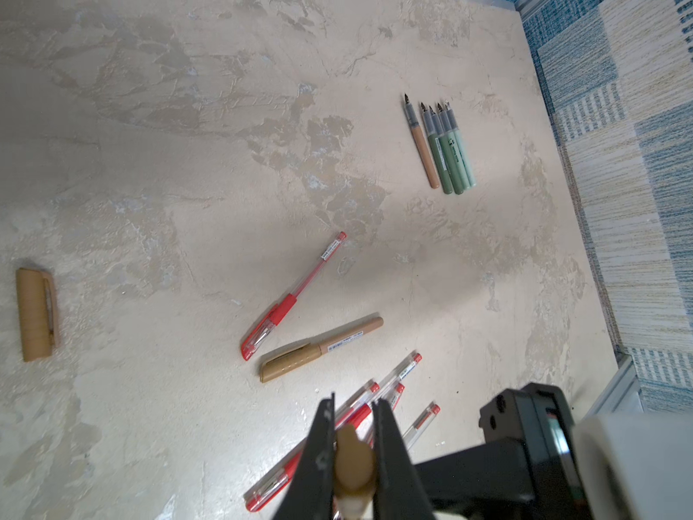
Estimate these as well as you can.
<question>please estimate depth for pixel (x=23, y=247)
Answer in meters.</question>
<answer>0.211 m</answer>
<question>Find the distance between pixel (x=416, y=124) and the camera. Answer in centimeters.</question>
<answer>38.3 cm</answer>
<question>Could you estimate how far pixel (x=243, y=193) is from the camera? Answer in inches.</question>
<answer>11.0 in</answer>
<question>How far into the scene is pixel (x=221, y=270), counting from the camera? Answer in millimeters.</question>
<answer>265 mm</answer>
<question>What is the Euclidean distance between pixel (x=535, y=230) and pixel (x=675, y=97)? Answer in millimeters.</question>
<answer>297 mm</answer>
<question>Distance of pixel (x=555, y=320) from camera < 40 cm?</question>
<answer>No</answer>
